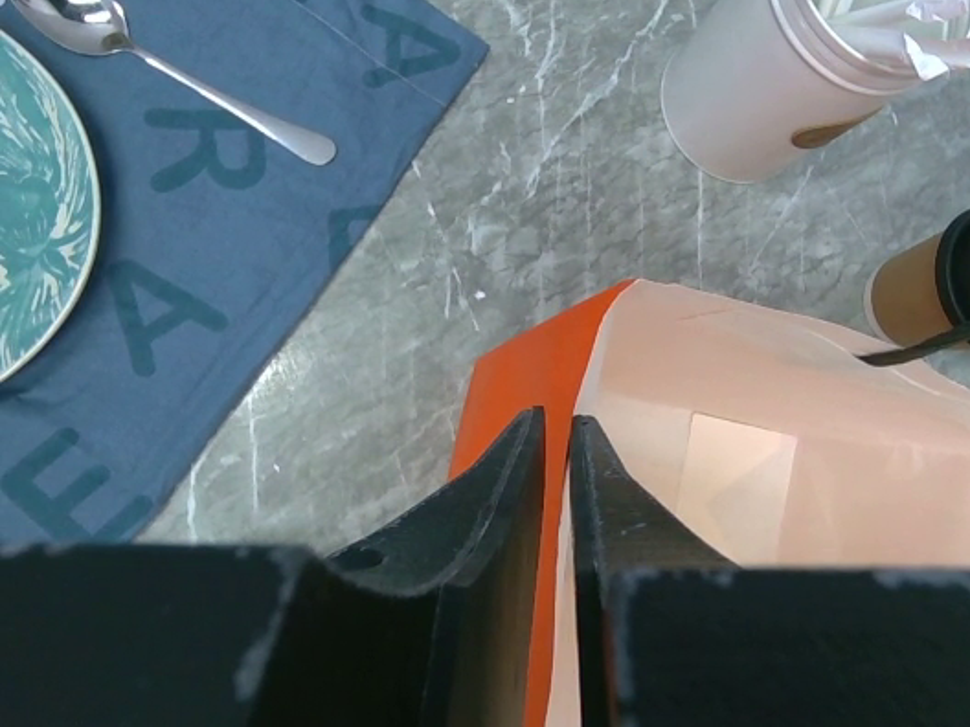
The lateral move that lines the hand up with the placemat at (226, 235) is 0.186 m to the left.
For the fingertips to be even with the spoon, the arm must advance 0.270 m.
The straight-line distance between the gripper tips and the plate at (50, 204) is 0.330 m.
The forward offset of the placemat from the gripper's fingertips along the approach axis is 0.199 m.
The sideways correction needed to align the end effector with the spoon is 0.256 m to the left.
